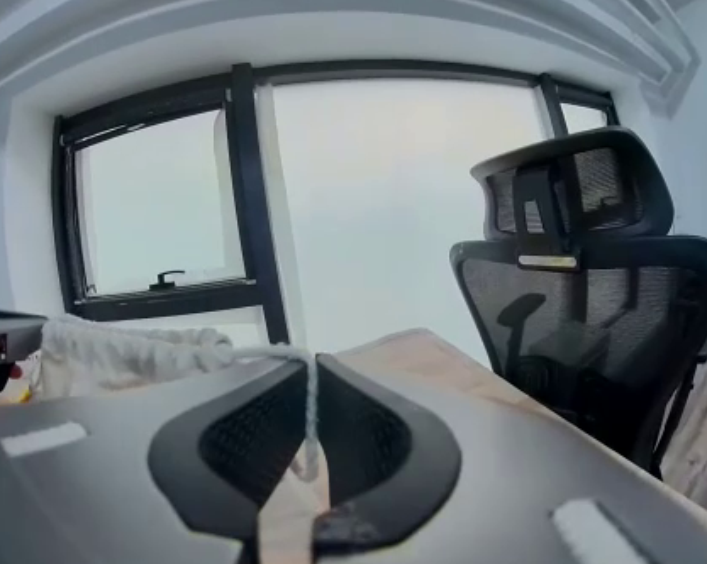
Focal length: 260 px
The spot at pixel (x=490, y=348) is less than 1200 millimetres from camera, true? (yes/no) yes
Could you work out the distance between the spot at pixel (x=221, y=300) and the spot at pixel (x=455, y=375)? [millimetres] 804 millimetres
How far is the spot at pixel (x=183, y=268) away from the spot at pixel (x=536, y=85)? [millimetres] 2083 millimetres
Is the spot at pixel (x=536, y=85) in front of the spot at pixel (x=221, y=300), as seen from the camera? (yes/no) no
